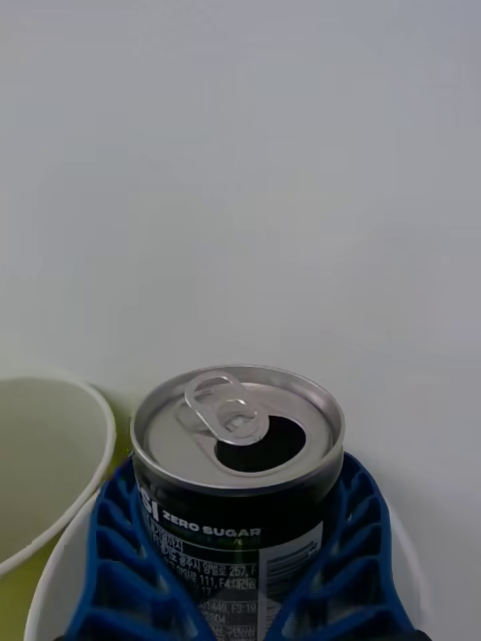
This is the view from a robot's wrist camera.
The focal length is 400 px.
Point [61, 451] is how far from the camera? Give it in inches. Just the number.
14.6

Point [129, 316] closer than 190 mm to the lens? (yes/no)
no

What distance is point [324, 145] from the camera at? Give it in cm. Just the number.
21.9

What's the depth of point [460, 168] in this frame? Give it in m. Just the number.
0.201

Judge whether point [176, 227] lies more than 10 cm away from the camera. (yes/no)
yes

